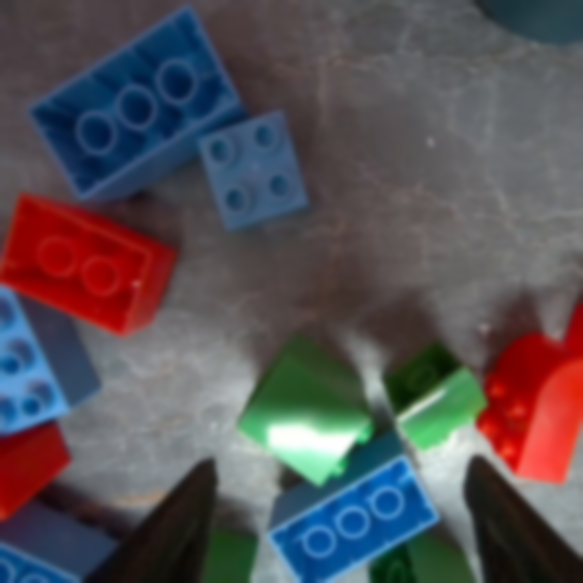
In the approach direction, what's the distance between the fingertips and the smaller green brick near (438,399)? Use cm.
2.9 cm

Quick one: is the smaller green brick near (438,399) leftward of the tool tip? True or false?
false

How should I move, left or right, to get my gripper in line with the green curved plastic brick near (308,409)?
left

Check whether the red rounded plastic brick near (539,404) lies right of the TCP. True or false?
true

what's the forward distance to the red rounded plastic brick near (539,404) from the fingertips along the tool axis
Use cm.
2.7 cm

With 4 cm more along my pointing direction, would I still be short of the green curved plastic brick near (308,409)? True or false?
false

